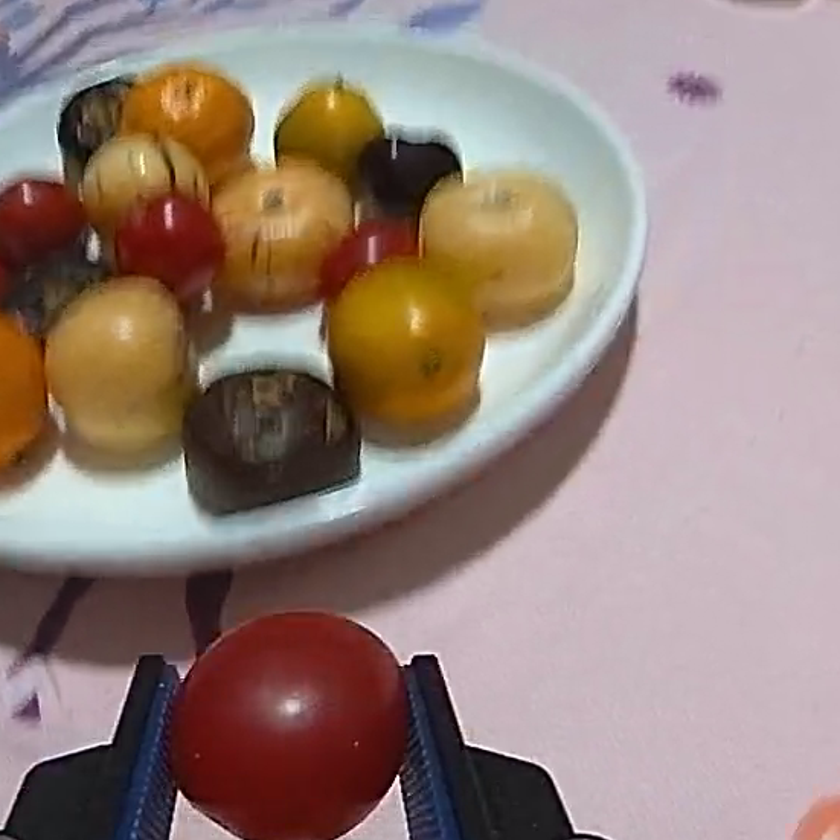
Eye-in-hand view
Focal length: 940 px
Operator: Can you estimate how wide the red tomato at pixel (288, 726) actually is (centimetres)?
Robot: A gripper closing on the red tomato at pixel (288, 726) needs an opening of about 2.9 cm.
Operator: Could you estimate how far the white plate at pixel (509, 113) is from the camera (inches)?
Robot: From the lens, the white plate at pixel (509, 113) is about 11.9 in away.
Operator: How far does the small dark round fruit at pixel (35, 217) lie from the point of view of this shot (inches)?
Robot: Measured from the camera, the small dark round fruit at pixel (35, 217) is 10.8 in away.
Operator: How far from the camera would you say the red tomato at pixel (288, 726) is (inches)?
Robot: The z-distance from the camera to the red tomato at pixel (288, 726) is 4.2 in.
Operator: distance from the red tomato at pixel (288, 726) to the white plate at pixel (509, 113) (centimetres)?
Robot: The white plate at pixel (509, 113) lies at a distance from the red tomato at pixel (288, 726) of about 25.6 cm.
